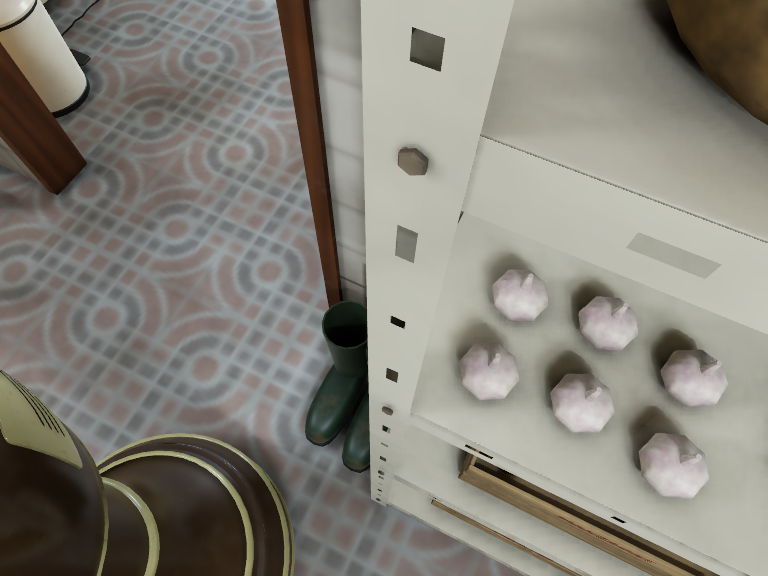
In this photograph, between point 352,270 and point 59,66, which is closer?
point 352,270

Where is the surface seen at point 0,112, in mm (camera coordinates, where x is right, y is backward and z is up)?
(-1011, -1435, 463)

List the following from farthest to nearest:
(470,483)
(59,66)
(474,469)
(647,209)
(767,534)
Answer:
(59,66)
(470,483)
(474,469)
(767,534)
(647,209)

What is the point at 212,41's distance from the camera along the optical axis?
204.4 centimetres

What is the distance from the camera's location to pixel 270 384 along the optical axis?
1460 millimetres

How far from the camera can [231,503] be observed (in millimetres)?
1116

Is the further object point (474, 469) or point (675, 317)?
point (474, 469)

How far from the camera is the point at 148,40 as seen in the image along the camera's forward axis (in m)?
2.040

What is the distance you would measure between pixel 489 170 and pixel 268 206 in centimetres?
160.5

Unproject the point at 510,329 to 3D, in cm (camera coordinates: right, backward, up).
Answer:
(12.0, -51.7, -3.9)

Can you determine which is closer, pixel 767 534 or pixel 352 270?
pixel 767 534

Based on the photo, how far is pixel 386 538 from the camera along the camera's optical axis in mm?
1298

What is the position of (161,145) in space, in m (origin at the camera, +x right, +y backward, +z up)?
(-0.743, -1.818, 0.476)

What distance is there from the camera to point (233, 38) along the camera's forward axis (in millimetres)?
2054

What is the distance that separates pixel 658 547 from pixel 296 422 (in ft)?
2.905

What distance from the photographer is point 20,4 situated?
5.148ft

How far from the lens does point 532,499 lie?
72.8 centimetres

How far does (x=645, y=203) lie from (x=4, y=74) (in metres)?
1.714

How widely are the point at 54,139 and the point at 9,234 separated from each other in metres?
0.322

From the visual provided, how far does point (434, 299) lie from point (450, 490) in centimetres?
63.9

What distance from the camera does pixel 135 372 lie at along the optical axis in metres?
1.468

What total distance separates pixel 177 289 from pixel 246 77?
0.862m

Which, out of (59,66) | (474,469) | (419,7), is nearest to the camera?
(419,7)
